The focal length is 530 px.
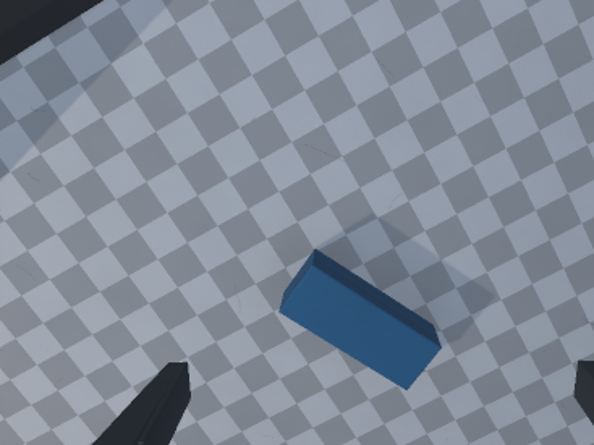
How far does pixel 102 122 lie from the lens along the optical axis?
0.281m

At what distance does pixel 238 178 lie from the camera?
28.3 cm

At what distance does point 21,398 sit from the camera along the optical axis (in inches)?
12.99

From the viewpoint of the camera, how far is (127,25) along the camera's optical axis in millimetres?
267

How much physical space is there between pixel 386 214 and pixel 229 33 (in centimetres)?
12.0

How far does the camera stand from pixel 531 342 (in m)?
0.295

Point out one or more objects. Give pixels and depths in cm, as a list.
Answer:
- block (360,319): 27.0 cm

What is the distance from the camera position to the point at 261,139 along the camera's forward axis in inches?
10.88

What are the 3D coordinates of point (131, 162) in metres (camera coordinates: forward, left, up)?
(0.285, 0.084, 0.031)

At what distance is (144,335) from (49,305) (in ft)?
0.176

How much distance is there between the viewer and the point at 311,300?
269mm

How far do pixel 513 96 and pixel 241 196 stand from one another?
5.88 inches

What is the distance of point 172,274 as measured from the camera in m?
0.301

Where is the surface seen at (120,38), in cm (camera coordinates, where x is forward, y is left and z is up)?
(26.9, 8.4, 9.0)
